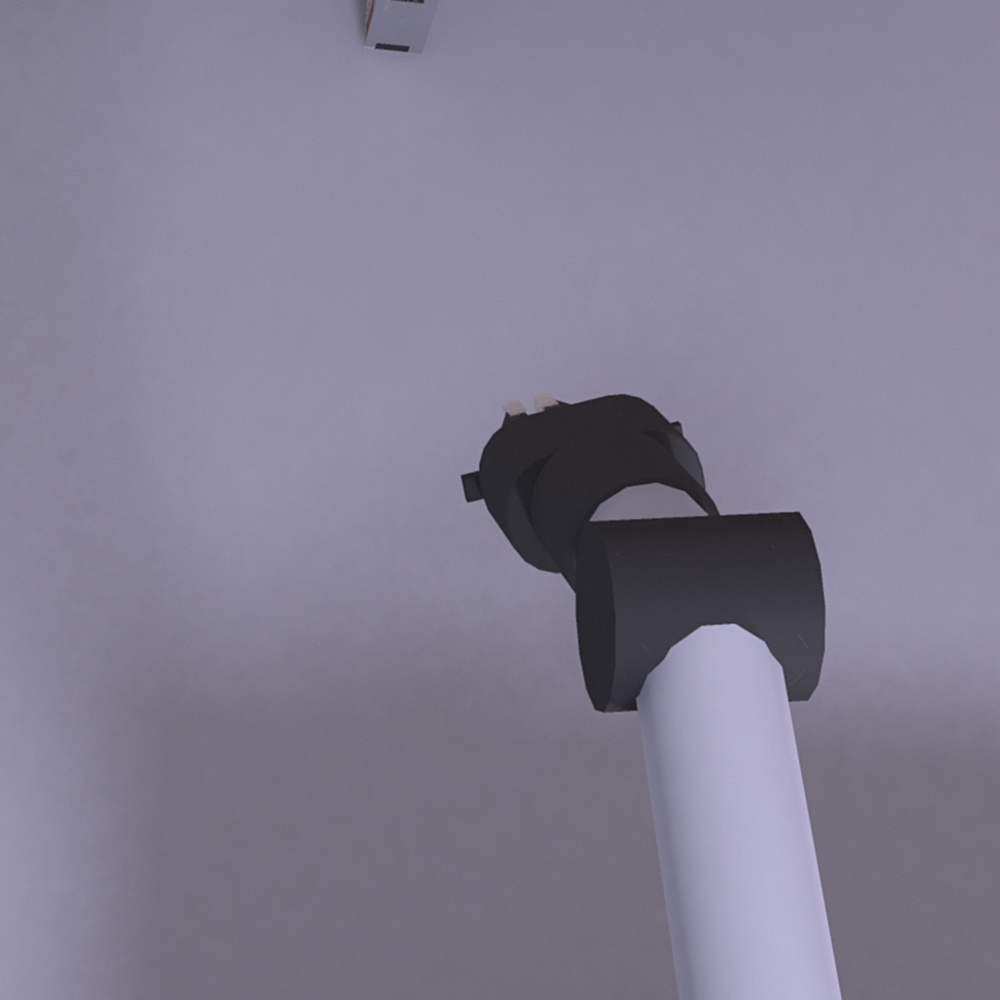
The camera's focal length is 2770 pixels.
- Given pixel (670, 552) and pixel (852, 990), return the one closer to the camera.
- Pixel (670, 552).
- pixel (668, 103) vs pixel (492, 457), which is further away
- Pixel (668, 103).
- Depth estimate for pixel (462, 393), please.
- About 2.4 m.
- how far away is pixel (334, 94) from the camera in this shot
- About 2.5 m.
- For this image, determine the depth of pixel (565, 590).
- About 2.4 m.
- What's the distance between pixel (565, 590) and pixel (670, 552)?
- About 1.4 m.
